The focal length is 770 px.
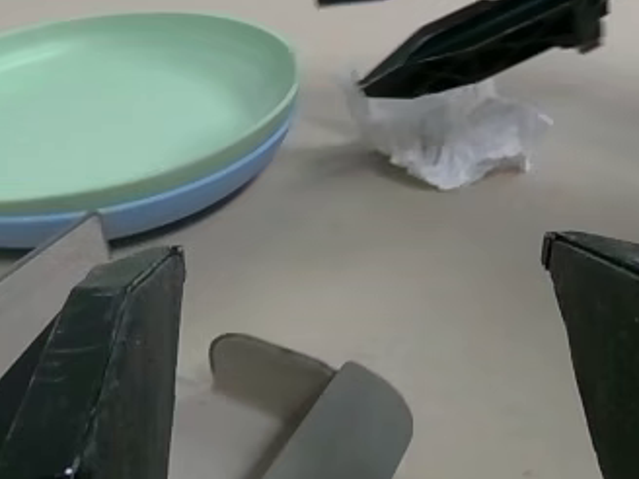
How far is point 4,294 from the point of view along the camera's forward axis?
0.533 feet

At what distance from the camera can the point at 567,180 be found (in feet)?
1.042

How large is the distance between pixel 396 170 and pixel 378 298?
8.0 cm

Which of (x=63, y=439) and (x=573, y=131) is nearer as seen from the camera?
(x=63, y=439)

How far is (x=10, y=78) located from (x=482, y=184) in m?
0.237

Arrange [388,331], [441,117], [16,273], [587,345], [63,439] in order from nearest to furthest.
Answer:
[63,439]
[587,345]
[16,273]
[388,331]
[441,117]

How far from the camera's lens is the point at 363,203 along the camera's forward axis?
300 mm

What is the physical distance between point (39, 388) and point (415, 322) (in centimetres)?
19.0

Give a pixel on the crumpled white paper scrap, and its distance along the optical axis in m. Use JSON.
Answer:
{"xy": [454, 131], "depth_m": 0.324}

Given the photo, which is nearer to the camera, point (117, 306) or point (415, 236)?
point (117, 306)

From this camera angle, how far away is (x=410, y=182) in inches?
12.32

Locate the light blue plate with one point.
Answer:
[55, 230]

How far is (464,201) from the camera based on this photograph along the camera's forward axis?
30.3 cm

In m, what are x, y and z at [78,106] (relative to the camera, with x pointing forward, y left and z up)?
(0.355, 0.113, 0.063)

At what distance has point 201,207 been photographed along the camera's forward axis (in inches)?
10.96

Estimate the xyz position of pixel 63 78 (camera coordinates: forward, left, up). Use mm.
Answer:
(378, 129, 81)

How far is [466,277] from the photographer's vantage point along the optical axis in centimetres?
26.7

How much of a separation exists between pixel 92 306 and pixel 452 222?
228 mm

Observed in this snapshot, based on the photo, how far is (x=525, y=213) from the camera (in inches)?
11.73
